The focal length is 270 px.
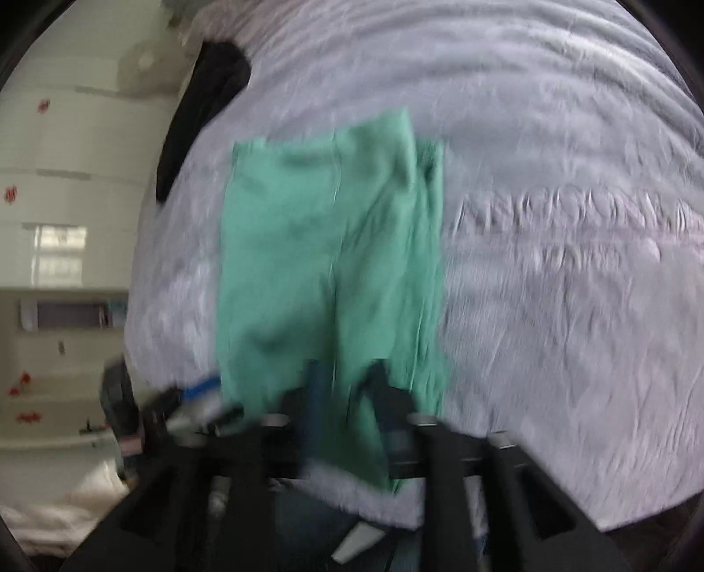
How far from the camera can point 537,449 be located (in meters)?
0.109

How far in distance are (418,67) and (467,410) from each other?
0.944ft

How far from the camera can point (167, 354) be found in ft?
1.562

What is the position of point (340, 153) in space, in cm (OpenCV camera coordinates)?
(-0.5, -11.3, 19.4)

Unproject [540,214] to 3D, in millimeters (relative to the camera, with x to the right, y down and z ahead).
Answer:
(120, -52, 133)

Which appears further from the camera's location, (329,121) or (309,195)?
(329,121)

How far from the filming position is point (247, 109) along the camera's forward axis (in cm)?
35.1

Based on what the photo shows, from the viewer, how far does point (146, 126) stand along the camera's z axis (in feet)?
4.505

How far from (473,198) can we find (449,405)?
0.137 metres

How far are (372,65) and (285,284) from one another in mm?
250

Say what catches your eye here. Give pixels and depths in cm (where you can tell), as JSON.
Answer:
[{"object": "white wall", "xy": [66, 175]}, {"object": "blanket", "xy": [549, 263], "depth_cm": 12.6}]

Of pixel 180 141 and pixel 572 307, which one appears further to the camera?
pixel 180 141

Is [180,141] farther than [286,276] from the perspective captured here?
Yes

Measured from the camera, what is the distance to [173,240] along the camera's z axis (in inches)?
18.97

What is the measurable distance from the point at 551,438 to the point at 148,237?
2.969 feet

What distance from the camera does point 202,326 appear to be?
0.373 metres

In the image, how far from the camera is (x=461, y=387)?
0.484 ft

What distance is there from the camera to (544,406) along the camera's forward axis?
11.3cm
